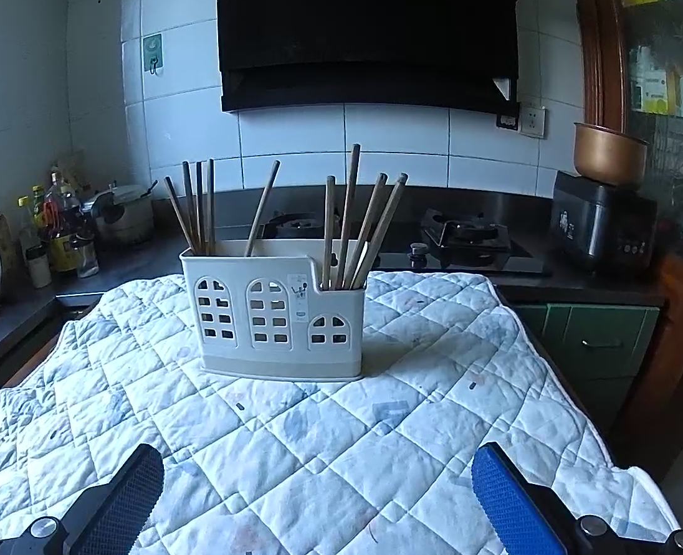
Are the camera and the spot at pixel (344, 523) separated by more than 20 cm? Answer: Yes.
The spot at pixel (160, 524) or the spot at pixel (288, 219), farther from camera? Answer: I'd go with the spot at pixel (288, 219).
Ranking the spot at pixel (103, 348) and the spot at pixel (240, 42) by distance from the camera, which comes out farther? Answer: The spot at pixel (240, 42) is the more distant one.
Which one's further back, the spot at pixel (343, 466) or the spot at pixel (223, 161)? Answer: The spot at pixel (223, 161) is further.
